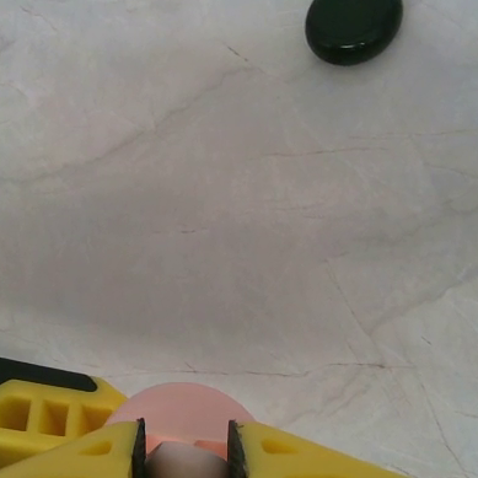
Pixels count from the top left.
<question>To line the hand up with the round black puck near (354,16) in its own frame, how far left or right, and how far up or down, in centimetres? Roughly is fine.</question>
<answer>9 cm to the right, 8 cm up.</answer>
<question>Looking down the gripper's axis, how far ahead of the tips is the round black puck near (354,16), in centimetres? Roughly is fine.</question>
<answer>Approximately 21 cm.</answer>
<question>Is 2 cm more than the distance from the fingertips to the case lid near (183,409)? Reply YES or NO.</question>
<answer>NO.</answer>
